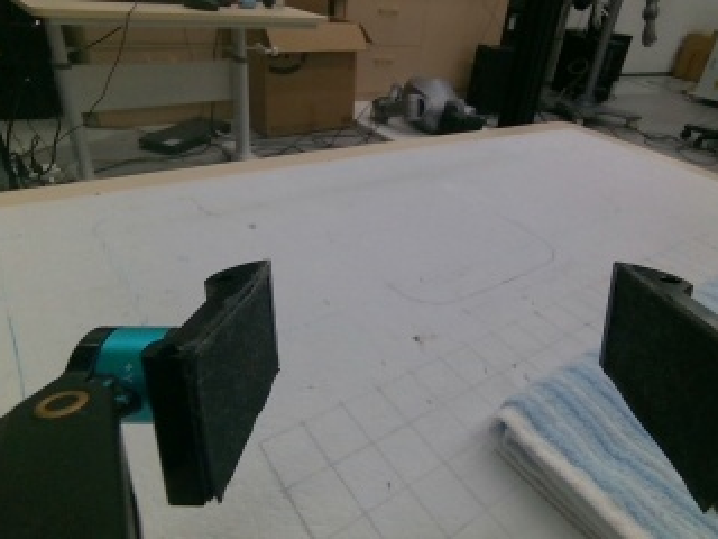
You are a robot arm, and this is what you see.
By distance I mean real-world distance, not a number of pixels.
Length of the straight line joining the spot at (505, 367) and the spot at (672, 391)?

It comes to 0.17 m.

What distance is the spot at (505, 367) from the camera at?

Roughly 0.25 m.

Can you tell how far the spot at (672, 391) is from the camera?

Its depth is about 0.08 m.

Find the distance between the spot at (328, 104) and the spot at (68, 106).

1.24 m

depth of the spot at (167, 176)

0.41 m.

